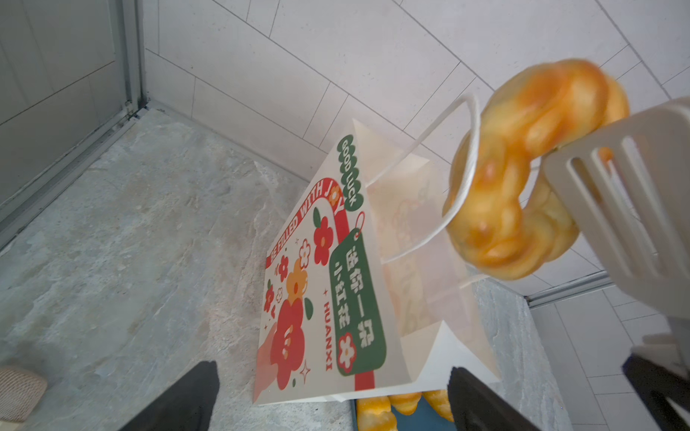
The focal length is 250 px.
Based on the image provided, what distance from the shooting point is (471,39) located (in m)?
0.39

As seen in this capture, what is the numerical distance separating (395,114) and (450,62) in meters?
0.11

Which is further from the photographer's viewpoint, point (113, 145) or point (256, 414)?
point (113, 145)

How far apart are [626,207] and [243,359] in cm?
38.0

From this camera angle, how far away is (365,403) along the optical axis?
348 millimetres

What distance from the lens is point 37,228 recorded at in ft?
0.91

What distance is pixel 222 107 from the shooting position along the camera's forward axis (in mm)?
486

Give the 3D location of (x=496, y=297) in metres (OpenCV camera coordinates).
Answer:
(0.440, 0.226, 0.743)

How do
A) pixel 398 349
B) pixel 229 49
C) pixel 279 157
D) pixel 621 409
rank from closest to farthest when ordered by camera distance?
pixel 398 349 < pixel 229 49 < pixel 279 157 < pixel 621 409

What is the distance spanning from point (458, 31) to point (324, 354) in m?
0.44

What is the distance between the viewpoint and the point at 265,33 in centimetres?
40.0

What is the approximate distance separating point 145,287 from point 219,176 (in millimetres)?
211

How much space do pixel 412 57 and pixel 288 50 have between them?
196mm

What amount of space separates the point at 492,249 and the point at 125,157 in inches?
19.31

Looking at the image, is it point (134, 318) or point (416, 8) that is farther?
point (416, 8)

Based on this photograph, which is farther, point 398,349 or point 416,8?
point 416,8

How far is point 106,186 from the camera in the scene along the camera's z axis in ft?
1.12

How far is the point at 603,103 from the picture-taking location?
117 millimetres

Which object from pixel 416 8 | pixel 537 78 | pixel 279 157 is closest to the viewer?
pixel 537 78

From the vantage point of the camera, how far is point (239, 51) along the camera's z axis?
16.50 inches

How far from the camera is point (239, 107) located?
1.588 ft

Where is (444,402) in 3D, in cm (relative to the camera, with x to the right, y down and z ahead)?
(16.5, 29.2, 41.0)

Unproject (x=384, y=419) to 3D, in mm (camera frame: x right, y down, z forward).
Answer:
(54, 268, 339)
